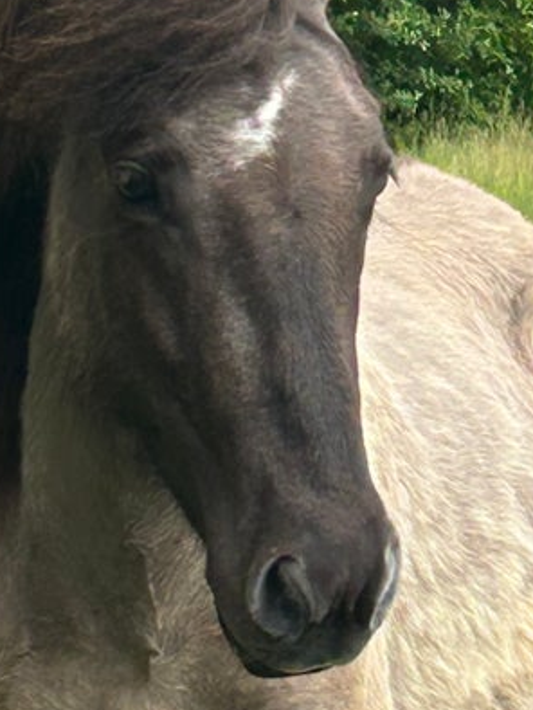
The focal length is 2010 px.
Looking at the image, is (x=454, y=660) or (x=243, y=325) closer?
(x=243, y=325)

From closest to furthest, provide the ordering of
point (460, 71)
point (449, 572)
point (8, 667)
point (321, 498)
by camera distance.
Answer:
point (321, 498) → point (8, 667) → point (449, 572) → point (460, 71)

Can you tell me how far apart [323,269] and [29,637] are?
30.4 inches

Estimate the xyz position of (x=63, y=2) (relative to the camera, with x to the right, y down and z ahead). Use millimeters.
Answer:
(-280, -487, 2829)

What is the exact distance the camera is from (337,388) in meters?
2.55

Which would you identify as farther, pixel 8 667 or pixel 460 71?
pixel 460 71

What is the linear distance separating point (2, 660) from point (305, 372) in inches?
30.3

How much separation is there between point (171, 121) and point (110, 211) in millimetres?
163

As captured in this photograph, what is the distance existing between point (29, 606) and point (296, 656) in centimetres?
66

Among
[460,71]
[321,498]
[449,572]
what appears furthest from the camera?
[460,71]

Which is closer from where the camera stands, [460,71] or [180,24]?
[180,24]

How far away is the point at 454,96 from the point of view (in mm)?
23164

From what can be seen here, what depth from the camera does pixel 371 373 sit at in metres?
3.54

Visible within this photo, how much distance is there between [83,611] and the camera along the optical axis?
295 centimetres

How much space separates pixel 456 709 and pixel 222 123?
1250mm

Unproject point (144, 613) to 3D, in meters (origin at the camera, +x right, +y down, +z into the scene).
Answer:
(-0.18, 0.38, 2.91)

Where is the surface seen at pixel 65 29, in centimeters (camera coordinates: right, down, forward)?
(-28, -45, 281)

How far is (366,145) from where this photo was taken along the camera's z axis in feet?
8.98

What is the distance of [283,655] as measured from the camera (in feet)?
8.13

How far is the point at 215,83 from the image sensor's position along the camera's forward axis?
8.86 ft

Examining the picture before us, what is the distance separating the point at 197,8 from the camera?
2.74m

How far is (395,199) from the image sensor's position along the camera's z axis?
448 centimetres

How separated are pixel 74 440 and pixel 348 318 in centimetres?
54
